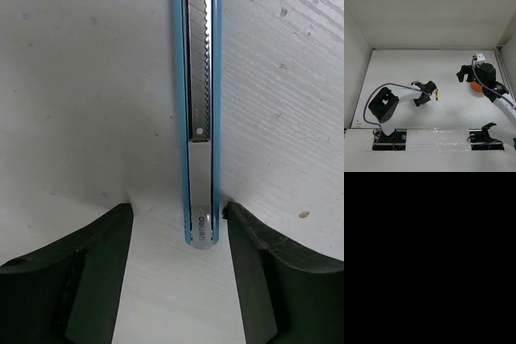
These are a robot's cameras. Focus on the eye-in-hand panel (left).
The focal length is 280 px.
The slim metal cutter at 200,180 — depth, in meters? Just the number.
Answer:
0.130
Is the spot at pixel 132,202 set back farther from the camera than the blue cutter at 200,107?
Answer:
Yes
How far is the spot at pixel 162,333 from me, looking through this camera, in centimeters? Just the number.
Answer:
20.1
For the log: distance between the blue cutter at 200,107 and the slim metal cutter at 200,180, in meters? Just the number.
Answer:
0.033
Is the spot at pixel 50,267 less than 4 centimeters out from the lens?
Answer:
No
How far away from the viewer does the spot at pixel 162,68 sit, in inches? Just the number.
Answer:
4.6
